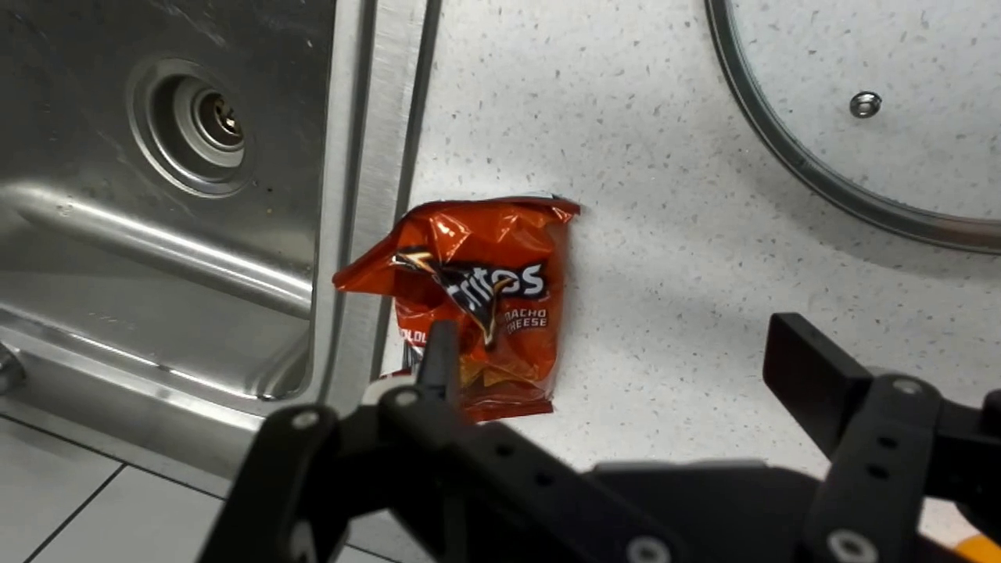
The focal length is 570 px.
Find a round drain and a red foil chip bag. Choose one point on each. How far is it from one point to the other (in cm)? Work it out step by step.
Round drain: pixel (192, 139), depth: about 50.7 cm
Red foil chip bag: pixel (467, 263), depth: about 27.1 cm
Difference in the image plane: about 28.4 cm
Depth difference = 50.7 - 27.1 = 23.6 cm
Distance = sqrt(difference in the image plane^2 + depth difference^2) = sqrt(28.4^2 + 23.6^2) = 36.9 cm
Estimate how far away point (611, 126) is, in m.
0.27
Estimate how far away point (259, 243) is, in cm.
49.8
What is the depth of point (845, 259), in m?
0.27
